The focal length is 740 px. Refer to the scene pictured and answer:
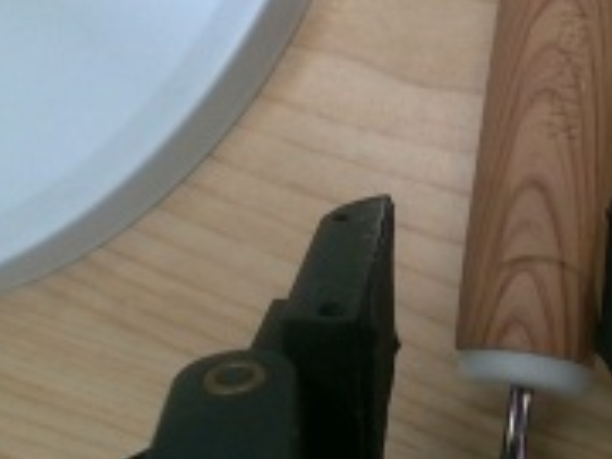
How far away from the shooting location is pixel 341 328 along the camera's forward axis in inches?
2.89

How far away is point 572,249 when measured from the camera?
10.1cm

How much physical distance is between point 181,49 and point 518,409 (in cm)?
10.3

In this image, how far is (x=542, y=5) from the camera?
0.374ft

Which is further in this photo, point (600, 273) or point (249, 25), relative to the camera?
point (249, 25)

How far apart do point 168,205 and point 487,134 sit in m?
0.078

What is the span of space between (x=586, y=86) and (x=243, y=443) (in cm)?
7.7

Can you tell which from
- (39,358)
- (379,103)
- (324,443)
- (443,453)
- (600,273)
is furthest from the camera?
(39,358)

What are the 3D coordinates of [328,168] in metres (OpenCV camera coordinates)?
(0.005, -0.012, 0.151)

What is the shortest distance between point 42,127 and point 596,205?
0.400 ft

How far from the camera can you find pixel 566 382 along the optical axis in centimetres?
9.8

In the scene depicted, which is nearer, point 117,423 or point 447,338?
point 447,338

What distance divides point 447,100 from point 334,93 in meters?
0.024

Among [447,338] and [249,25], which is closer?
[447,338]

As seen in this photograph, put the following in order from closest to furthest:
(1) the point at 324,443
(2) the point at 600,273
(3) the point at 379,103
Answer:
1. (1) the point at 324,443
2. (2) the point at 600,273
3. (3) the point at 379,103

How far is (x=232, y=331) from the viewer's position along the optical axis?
0.503 ft

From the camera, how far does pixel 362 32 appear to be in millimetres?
154

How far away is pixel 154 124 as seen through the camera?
15.9 cm

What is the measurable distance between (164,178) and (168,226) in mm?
10

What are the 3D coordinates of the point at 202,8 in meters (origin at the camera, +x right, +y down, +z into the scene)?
(-0.021, -0.046, 0.161)

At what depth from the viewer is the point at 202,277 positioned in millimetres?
159

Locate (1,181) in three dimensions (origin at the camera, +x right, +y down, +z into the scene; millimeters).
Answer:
(-64, -10, 175)

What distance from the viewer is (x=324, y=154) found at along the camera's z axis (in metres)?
0.152
